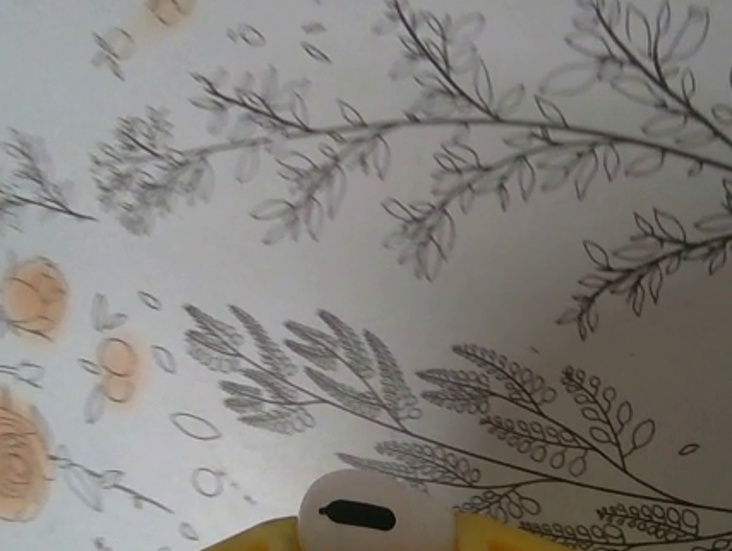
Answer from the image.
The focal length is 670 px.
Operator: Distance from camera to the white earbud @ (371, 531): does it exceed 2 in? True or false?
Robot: true
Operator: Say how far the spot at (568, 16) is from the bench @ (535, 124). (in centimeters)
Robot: 1.7 cm
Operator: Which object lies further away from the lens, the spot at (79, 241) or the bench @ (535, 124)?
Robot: The spot at (79, 241) lies farther out.
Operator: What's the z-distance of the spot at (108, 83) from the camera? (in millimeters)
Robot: Looks like 139 mm.
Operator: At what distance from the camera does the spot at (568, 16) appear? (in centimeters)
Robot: Looks like 10.6 cm.
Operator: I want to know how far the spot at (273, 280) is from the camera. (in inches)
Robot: It's 5.0 in away.
